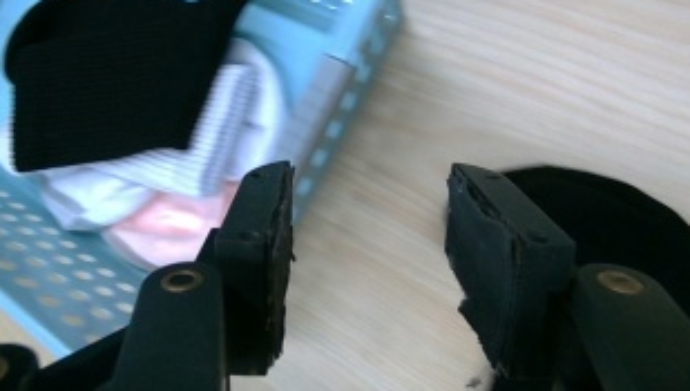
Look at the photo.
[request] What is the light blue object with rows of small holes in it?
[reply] It is a basket with folded fabric items inside.
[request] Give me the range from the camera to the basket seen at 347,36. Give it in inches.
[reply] The camera is 6.5 inches from the basket seen at 347,36.
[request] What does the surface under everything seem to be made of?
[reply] Light wood or wood-look material
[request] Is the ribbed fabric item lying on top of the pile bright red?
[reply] No, it's black.
